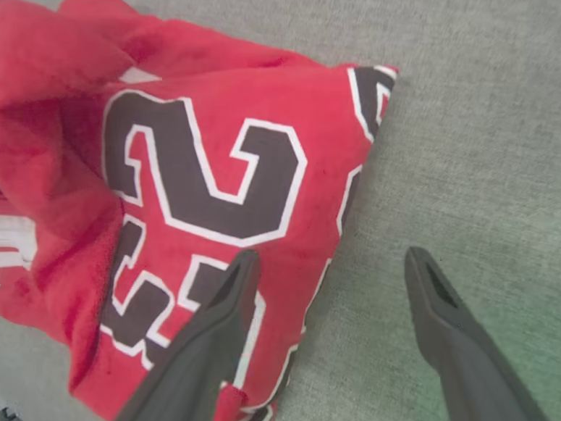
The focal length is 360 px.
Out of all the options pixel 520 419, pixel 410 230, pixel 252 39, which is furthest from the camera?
pixel 252 39

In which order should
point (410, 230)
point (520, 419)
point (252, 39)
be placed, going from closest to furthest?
point (520, 419) < point (410, 230) < point (252, 39)

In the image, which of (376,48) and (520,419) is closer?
(520,419)

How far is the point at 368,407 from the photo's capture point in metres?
0.14

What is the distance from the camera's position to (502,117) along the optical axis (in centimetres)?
13.1

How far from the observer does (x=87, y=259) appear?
17.3cm

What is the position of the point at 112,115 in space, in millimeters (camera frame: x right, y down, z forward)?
(-73, -42, 164)

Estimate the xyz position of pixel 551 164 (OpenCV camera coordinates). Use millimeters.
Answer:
(101, -17, 121)

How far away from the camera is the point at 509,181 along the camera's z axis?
0.415ft

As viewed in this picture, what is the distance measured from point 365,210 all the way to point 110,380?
0.13m

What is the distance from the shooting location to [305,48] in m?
0.18

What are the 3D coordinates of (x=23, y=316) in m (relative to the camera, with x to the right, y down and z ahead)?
(-0.134, 0.055, 0.202)

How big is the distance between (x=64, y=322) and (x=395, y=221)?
0.519 ft

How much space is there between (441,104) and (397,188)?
41 millimetres

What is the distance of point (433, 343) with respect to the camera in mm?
80

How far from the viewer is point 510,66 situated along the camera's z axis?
13.2 centimetres

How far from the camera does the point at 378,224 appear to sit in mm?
147

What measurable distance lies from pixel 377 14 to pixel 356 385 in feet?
0.55

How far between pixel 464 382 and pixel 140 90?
6.12 inches

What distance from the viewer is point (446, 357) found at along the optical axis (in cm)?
7.4

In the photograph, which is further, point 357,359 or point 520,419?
point 357,359

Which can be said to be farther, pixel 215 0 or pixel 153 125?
pixel 215 0

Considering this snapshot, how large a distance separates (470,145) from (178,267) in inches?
4.96
